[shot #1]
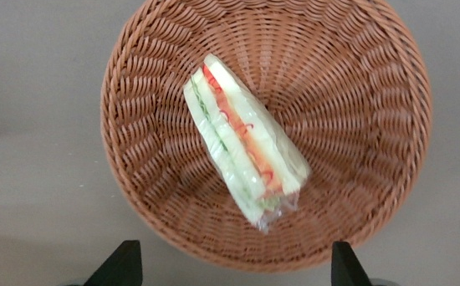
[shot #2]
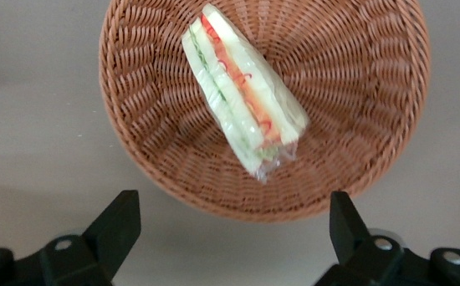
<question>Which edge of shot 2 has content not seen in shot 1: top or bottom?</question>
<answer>Bottom.</answer>
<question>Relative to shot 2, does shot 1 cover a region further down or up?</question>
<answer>Up.</answer>
